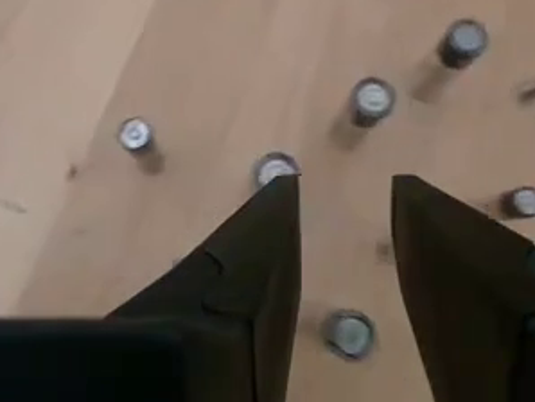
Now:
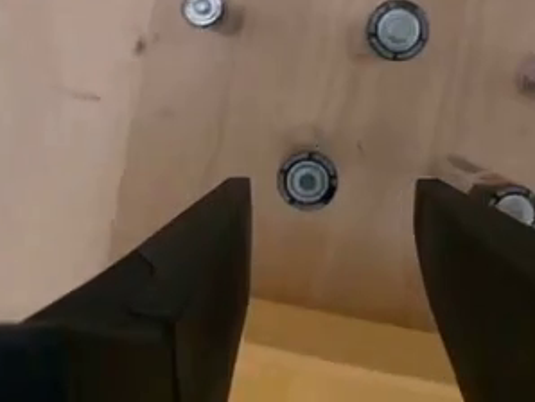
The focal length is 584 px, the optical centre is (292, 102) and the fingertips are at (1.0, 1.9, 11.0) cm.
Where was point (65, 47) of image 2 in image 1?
[7, 163]
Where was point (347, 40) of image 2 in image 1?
[244, 191]
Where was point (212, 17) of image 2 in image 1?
[141, 142]
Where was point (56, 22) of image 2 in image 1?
[6, 141]
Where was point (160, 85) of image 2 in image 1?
[81, 207]
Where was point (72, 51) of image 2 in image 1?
[13, 167]
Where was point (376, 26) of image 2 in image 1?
[259, 170]
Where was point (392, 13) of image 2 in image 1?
[273, 162]
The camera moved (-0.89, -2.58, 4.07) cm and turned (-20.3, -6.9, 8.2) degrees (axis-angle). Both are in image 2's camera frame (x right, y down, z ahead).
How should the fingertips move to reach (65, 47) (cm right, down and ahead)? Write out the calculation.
Same point in image 1: (7, 163)
Lens distortion: small
With the camera's turn undone = (7, 163) rotated by (20.3, 6.9, -8.2) degrees = (83, -10)
Shift in y = -10 - 47 = -57 px
Pixels from centre = -10 - 102 = -112 px
Depth = (focal length * move down - pixels from centre * move ahead) / shift = (584 * (-2.58) - (-112) * 4.07) / (-57) = (-1506.72 - (-455.84)) / (-57) = -1050.88 / (-57) = 18.4 cm
Right of the camera = (x - centre x) * depth / focal length = (65 - 292) * 18.4 / 584 = -7.2 cm
Down from the camera = (y - centre y) * depth / focal length = (47 - 102) * 18.4 / 584 = -1.7 cm
From the fingertips = (right, down, depth) - fingertips = (-7.2, -1.7, 18.4) - (1.0, 1.9, 11.0) = (-8.2, -3.6, 7.4) cm
Is that point where the fingertips would close? no
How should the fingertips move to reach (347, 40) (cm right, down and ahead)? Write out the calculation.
Same point in image 1: (244, 191)
Lens distortion: small
With the camera's turn undone = (244, 191) rotated by (20.3, 6.9, -8.2) degrees = (313, -17)
Shift in y = -17 - 40 = -57 px
Pixels from centre = -17 - 102 = -119 px
Depth = (focal length * move down - pixels from centre * move ahead) / shift = (584 * (-2.58) - (-119) * 4.07) / (-57) = (-1506.72 - (-484.33)) / (-57) = -1022.39 / (-57) = 17.9 cm
Right of the camera = (x - centre x) * depth / focal length = (347 - 292) * 17.9 / 584 = 1.7 cm
Down from the camera = (y - centre y) * depth / focal length = (40 - 102) * 17.9 / 584 = -1.9 cm
From the fingertips = (right, down, depth) - fingertips = (1.7, -1.9, 17.9) - (1.0, 1.9, 11.0) = (0.7, -3.8, 6.9) cm
Is that point where the fingertips would close? no
